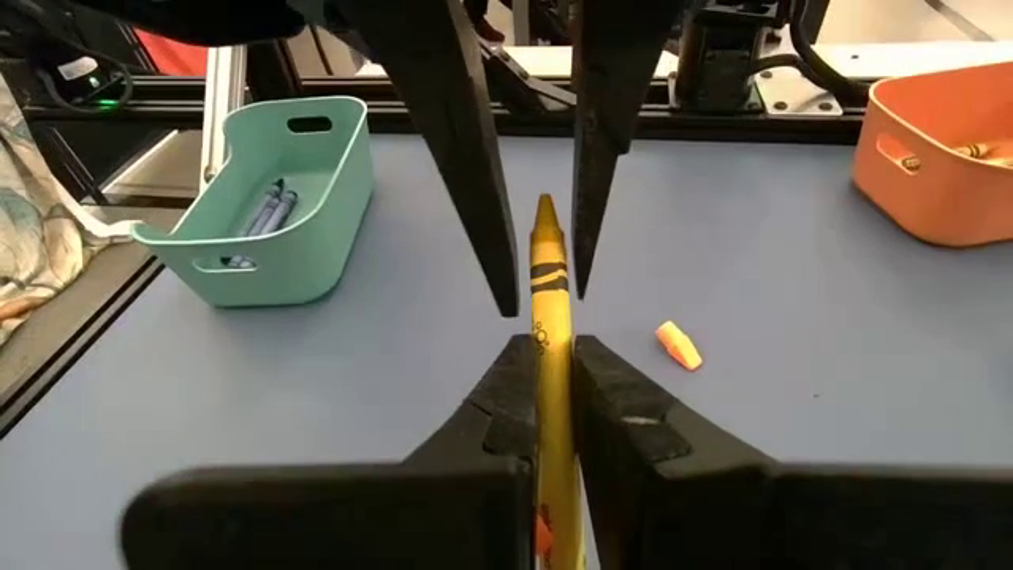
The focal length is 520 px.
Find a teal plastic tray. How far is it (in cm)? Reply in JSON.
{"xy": [296, 140], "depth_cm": 37.9}
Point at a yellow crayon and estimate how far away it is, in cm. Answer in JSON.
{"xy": [550, 284], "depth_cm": 10.9}
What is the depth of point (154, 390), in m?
0.267
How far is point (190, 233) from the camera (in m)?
0.306
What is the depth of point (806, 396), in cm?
23.1
